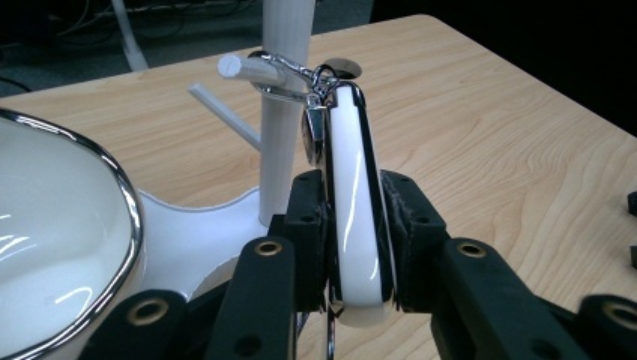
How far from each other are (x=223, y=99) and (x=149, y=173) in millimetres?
113

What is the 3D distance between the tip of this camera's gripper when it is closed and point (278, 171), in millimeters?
86

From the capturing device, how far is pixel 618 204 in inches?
12.36

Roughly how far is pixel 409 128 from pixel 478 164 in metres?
0.08

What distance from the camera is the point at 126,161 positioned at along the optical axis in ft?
0.89

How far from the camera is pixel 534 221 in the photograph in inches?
11.27

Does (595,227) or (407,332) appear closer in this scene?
(407,332)

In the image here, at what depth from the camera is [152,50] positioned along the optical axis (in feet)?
4.93

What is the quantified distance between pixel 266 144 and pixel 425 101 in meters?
0.27

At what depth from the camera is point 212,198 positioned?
0.26 meters

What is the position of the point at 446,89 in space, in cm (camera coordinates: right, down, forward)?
(16.1, -11.5, 40.8)

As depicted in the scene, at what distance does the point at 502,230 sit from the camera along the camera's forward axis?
27.6 centimetres

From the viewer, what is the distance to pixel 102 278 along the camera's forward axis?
19.5 centimetres

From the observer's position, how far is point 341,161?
0.09 m

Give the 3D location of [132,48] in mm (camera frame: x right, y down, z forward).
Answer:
(-801, -568, 1395)

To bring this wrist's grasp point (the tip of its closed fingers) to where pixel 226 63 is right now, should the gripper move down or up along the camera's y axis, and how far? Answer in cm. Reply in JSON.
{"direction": "up", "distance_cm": 4.1}

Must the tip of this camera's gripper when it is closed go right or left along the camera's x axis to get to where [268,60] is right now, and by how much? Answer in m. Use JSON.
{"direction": "left", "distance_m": 0.029}

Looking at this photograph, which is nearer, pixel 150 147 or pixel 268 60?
pixel 268 60

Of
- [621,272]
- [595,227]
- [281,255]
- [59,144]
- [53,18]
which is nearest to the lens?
[281,255]

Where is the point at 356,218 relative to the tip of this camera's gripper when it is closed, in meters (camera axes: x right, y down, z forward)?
(0.000, 0.002, -0.030)

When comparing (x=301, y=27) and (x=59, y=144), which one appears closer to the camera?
(x=301, y=27)

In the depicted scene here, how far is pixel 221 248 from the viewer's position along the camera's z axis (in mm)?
219

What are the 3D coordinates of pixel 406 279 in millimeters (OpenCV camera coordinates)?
(21, 24, 78)

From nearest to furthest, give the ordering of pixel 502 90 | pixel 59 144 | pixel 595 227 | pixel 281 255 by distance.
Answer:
pixel 281 255
pixel 59 144
pixel 595 227
pixel 502 90

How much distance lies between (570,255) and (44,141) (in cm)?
37.1

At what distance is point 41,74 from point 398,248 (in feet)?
5.64

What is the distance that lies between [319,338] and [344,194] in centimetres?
15.1
